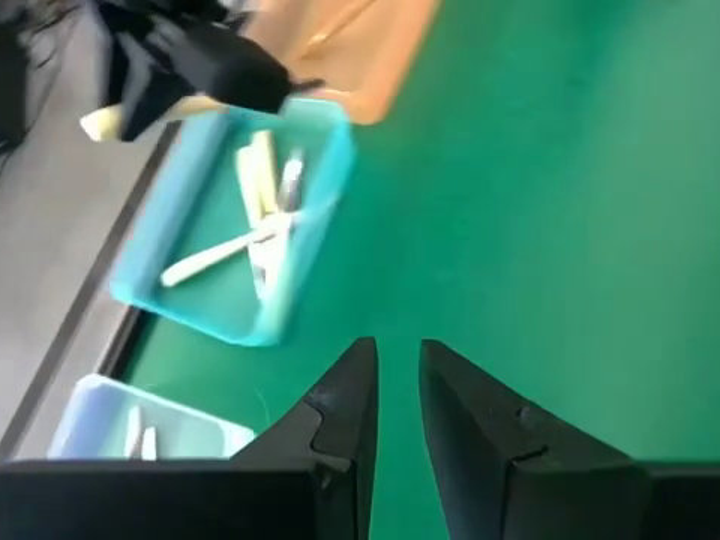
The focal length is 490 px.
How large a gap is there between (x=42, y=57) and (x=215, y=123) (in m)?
2.343

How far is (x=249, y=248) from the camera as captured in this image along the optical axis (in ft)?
1.736

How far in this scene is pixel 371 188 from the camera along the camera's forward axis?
513 millimetres

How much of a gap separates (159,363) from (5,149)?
2.210 meters

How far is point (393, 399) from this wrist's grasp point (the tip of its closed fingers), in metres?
0.340

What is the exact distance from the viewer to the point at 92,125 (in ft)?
0.997

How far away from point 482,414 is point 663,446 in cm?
37.2

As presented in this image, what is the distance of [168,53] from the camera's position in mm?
265

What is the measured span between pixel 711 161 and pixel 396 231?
0.912ft

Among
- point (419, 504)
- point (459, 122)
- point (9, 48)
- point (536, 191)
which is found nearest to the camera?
point (419, 504)

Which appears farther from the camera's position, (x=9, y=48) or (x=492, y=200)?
(x=9, y=48)

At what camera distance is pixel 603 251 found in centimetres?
41.7

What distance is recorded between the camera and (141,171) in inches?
73.14

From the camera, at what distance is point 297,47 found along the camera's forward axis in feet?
1.981

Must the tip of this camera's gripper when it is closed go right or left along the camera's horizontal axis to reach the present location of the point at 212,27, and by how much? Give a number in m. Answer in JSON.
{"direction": "left", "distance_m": 0.087}

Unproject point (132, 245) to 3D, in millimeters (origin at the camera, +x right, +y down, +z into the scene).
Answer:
(-241, -26, 511)

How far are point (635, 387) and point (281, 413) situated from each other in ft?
1.005

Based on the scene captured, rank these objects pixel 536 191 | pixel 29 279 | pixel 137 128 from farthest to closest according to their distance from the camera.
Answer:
pixel 29 279 > pixel 536 191 > pixel 137 128

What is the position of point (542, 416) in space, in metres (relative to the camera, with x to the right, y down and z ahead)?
(0.026, 0.021, 0.070)

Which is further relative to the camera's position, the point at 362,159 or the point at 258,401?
the point at 362,159

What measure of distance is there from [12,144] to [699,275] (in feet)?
8.444

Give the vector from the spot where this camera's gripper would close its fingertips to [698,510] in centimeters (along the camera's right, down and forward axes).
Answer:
(1.7, -0.2, -7.3)

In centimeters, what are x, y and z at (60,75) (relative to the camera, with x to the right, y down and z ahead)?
(-137.6, -89.3, 220.3)

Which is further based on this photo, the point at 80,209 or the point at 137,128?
the point at 80,209

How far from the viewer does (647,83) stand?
1.493 feet

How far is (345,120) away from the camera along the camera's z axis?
1.586 ft

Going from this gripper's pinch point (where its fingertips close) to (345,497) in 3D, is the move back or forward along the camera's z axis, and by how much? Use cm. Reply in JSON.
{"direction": "back", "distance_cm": 5.9}
